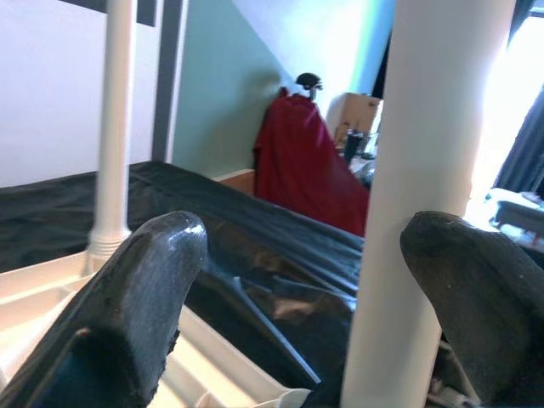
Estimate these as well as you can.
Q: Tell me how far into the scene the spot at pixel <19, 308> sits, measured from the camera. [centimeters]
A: ~34.7 centimeters.
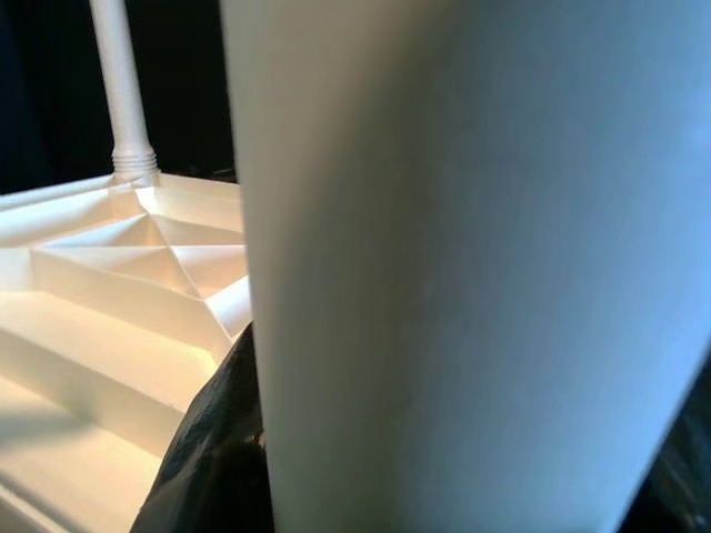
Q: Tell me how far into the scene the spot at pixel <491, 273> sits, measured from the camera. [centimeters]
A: ~4.9 centimeters.
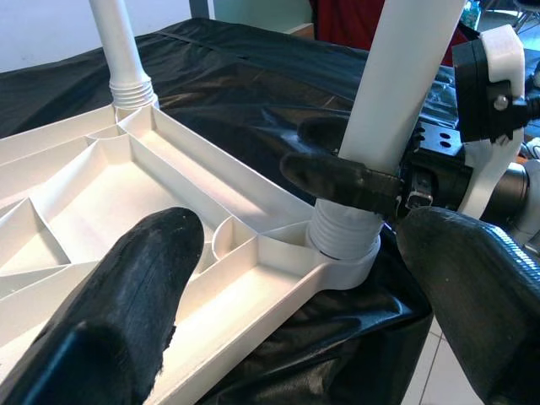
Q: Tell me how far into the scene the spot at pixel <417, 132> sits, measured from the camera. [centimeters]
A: ~19.9 centimeters.
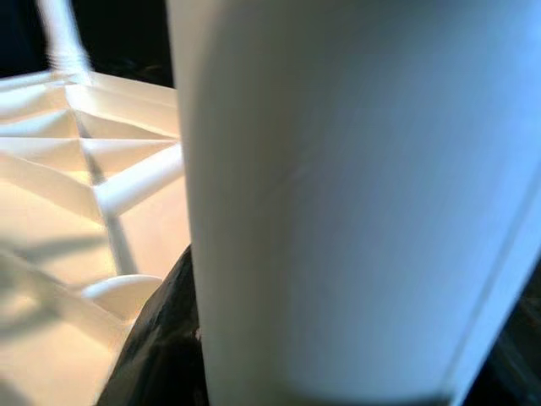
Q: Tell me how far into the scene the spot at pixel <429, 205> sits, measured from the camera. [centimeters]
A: ~4.5 centimeters.
